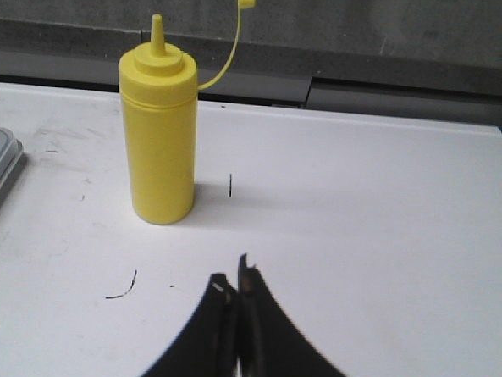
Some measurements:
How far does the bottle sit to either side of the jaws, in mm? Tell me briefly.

58 millimetres to the left or so.

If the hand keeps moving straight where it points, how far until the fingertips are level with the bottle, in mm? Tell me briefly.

Around 225 millimetres forward.

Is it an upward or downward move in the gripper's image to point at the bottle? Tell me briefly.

It has to go up to point at the bottle.

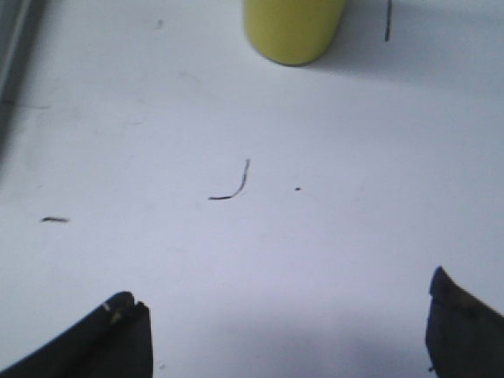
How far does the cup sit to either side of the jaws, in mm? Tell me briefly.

4 millimetres to the right or so.

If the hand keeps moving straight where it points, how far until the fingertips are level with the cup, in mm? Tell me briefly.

Around 178 millimetres forward.

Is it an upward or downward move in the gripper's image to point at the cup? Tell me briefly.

It has to go up to point at the cup.

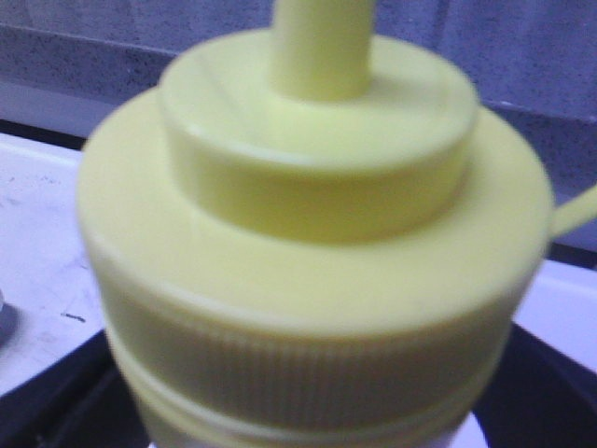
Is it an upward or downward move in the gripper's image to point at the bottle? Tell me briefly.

It has to go up to point at the bottle.

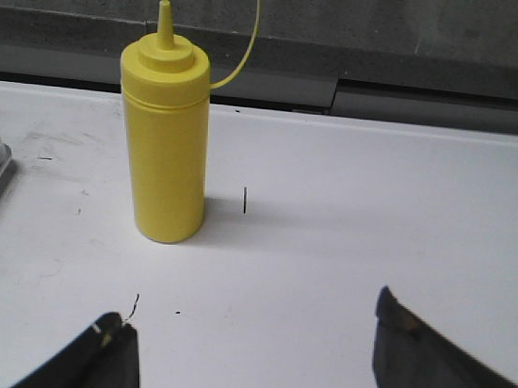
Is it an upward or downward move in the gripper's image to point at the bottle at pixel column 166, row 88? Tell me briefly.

It has to go up to point at the bottle at pixel column 166, row 88.

